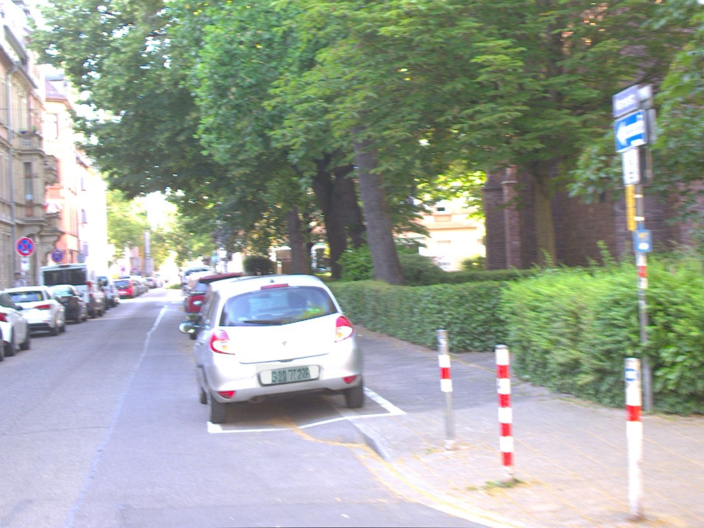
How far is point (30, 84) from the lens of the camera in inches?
2990

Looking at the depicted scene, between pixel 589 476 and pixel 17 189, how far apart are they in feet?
201

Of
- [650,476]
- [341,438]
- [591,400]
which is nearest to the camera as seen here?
[650,476]

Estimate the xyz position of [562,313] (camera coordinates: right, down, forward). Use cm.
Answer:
(220, 52, 1585)

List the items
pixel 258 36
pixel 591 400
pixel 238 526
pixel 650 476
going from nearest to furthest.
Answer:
pixel 238 526 → pixel 650 476 → pixel 591 400 → pixel 258 36

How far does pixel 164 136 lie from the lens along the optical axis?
1779 inches

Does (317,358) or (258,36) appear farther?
(258,36)

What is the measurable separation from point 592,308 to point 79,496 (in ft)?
20.7

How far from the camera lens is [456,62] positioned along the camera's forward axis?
76.3ft

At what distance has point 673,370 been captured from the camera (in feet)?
44.0

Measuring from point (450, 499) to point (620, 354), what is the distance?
14.5 feet

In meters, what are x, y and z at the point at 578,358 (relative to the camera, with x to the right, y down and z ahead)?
(2.31, 0.96, 15.41)

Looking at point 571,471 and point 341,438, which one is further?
point 341,438

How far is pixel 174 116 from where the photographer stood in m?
45.3

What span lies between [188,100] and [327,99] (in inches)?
745

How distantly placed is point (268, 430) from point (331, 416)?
1013mm

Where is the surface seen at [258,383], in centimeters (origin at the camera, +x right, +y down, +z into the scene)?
(-97, 123, 1558)

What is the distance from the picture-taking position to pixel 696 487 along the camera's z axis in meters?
10.1

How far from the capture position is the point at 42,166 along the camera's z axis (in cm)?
7882

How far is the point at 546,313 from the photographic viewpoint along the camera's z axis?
16.3 m

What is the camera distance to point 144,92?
44.0 metres

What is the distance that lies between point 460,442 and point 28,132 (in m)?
64.4

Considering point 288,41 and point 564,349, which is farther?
point 288,41
